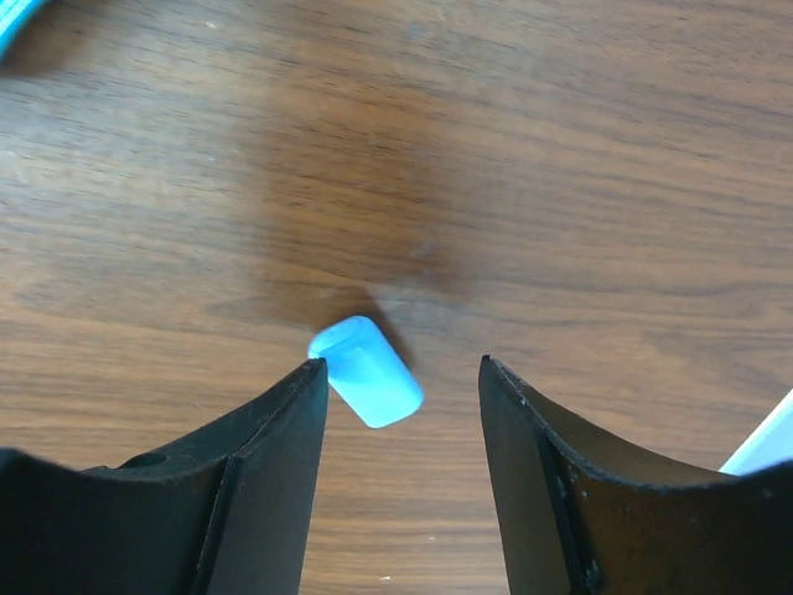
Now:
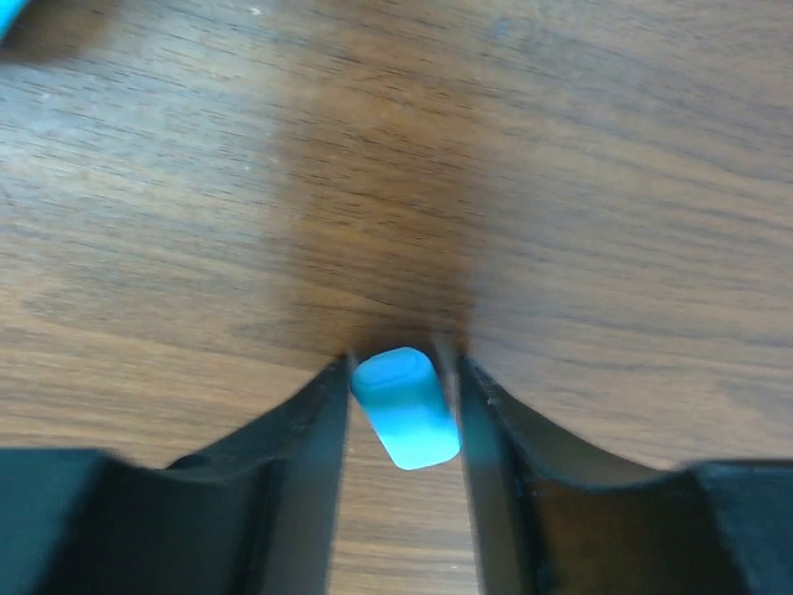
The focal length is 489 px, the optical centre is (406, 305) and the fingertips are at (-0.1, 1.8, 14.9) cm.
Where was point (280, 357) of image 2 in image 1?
[251, 333]
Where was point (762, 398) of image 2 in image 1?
[684, 345]
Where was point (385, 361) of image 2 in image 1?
[336, 328]
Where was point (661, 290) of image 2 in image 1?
[579, 249]
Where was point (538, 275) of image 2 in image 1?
[471, 242]
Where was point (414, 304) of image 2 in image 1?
[366, 274]
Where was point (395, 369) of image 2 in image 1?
[341, 335]
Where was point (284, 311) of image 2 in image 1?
[252, 289]
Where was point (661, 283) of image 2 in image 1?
[578, 242]
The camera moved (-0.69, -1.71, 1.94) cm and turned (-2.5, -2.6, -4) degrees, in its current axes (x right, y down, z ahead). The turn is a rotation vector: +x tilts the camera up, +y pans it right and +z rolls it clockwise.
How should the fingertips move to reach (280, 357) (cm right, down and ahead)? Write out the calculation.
Match in image 1: (251, 333)
Lens distortion: small
Corrected for the turn = (251, 333) rotated by (2.5, 2.6, 4) degrees = (274, 301)
Shift in y = 301 - 357 = -56 px
Pixels from centre = 301 - 305 = -4 px
Depth = (focal length · move down - pixels from centre · move ahead) / shift = (489 · (-1.71) - (-4) · 1.94) / (-56) = (-836.19 - (-7.76)) / (-56) = -828.43 / (-56) = 14.8 cm
Right of the camera = (x - centre x) · depth / focal length = (280 - 406) · 14.8 / 489 = -3.8 cm
Down from the camera = (y - centre y) · depth / focal length = (357 - 305) · 14.8 / 489 = 1.6 cm
Offset = (right, down, depth) - fingertips = (-3.8, 1.6, 14.8) - (-0.1, 1.8, 14.9) = (-3.7, -0.2, -0.1) cm
Between the fingers? maybe
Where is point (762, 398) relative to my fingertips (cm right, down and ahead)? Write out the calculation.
Match in image 1: (684, 345)
Lens distortion: small
Corrected for the turn = (684, 345) rotated by (2.5, 2.6, 4) degrees = (710, 345)
Shift in y = 345 - 398 = -53 px
Pixels from centre = 345 - 305 = 40 px
Depth = (focal length · move down - pixels from centre · move ahead) / shift = (489 · (-1.71) - 40 · 1.94) / (-53) = (-836.19 - 77.6) / (-53) = -913.79 / (-53) = 17.2 cm
Right of the camera ≈ 12.7 cm
Down from the camera ≈ 3.3 cm
Offset = (right, down, depth) - fingertips = (12.7, 3.3, 17.2) - (-0.1, 1.8, 14.9) = (12.8, 1.5, 2.3) cm
Between the fingers? no
